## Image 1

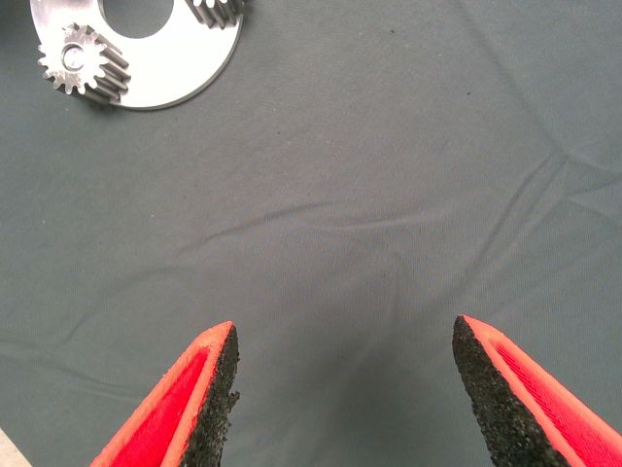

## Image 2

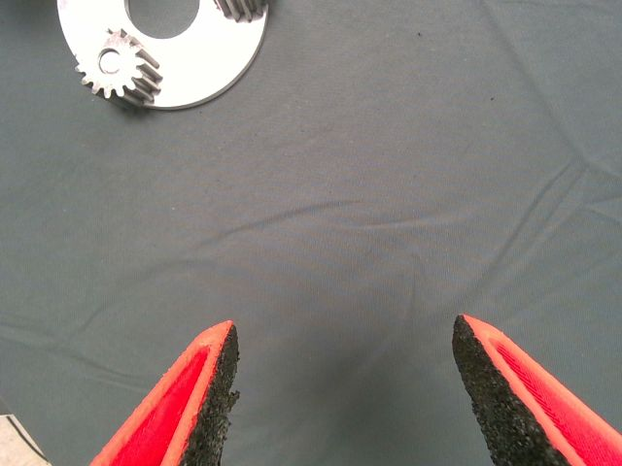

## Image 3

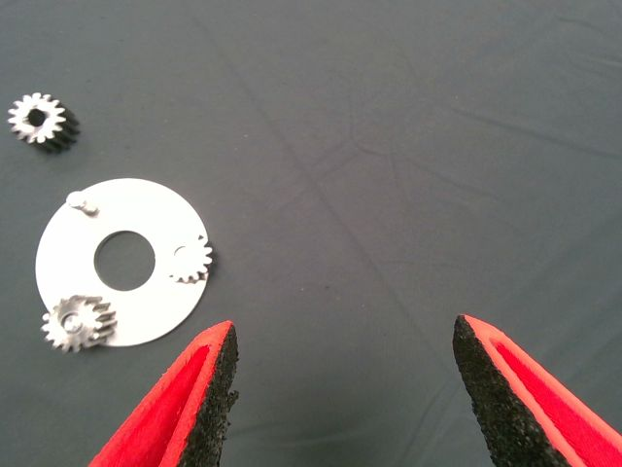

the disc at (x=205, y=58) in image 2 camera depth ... 24.3 cm
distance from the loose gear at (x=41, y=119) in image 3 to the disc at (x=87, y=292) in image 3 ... 15.1 cm
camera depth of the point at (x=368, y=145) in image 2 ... 25.3 cm
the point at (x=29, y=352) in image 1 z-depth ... 26.8 cm
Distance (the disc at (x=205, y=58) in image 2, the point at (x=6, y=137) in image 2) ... 15.0 cm
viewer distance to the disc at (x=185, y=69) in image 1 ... 24.1 cm
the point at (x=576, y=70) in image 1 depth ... 24.5 cm
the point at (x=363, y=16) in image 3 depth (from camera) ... 36.5 cm
